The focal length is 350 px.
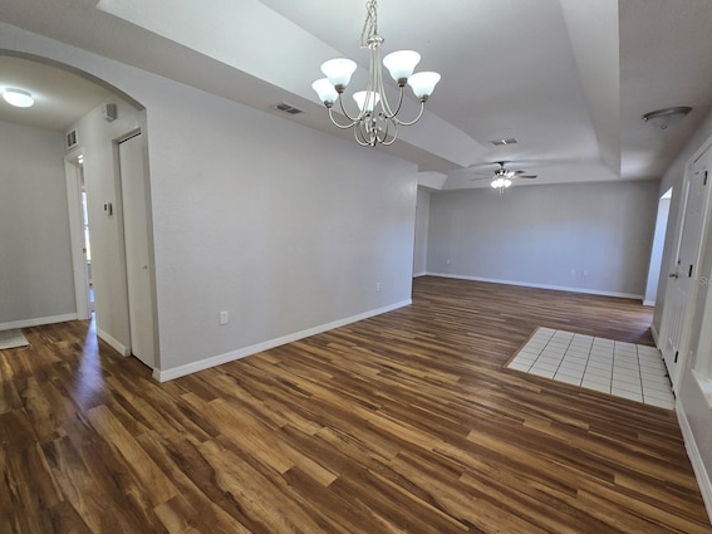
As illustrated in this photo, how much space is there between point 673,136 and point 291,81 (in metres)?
3.78

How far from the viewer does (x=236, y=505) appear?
1.61 m

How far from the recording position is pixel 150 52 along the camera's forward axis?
2249mm

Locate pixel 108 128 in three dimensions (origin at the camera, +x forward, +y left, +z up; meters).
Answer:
(3.20, 2.29, 1.27)

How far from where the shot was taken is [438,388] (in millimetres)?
2884

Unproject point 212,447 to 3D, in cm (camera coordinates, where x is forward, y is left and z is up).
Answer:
(202, 86, -109)

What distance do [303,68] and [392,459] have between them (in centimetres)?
283

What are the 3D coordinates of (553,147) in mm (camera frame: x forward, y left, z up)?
(5485, -2987, 1799)

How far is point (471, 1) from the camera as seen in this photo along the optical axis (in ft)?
7.27

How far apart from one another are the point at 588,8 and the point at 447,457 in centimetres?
256

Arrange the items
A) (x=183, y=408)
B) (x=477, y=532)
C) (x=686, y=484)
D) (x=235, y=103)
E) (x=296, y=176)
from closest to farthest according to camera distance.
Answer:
1. (x=477, y=532)
2. (x=686, y=484)
3. (x=183, y=408)
4. (x=235, y=103)
5. (x=296, y=176)

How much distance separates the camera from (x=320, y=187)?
13.3ft

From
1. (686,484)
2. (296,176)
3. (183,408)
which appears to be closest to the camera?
(686,484)

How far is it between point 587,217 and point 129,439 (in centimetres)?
866

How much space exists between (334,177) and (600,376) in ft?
11.2

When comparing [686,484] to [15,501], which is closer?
[15,501]

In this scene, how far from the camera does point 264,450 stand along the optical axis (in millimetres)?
2021

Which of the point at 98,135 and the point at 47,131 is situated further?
the point at 47,131

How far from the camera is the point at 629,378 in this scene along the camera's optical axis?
3245 mm

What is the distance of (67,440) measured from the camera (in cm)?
203

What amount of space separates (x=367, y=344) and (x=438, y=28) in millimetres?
2932

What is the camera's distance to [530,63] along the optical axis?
2933mm

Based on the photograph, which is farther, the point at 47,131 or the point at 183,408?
the point at 47,131
